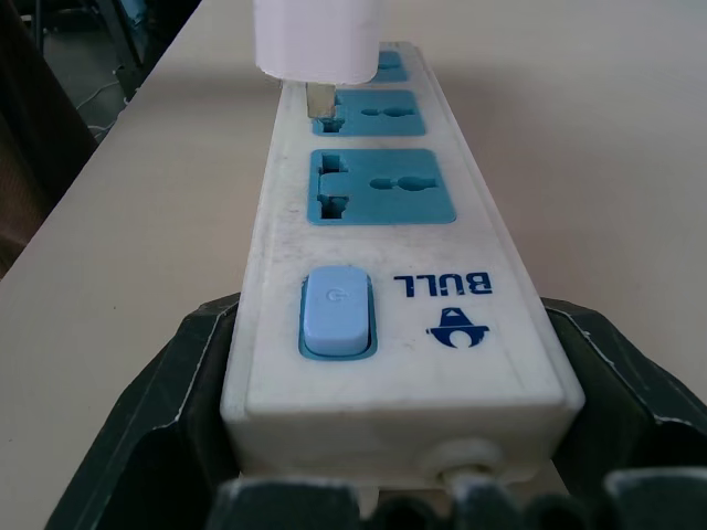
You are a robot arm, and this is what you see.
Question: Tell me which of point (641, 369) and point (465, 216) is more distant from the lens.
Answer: point (465, 216)

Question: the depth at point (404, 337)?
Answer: 7.0 centimetres

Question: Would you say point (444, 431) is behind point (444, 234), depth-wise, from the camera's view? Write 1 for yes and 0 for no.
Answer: 0

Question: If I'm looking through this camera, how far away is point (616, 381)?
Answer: 6.1 centimetres

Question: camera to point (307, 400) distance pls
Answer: 6.3 centimetres

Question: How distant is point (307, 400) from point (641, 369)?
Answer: 4.8 centimetres

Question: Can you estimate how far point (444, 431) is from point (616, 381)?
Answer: 2.5 centimetres

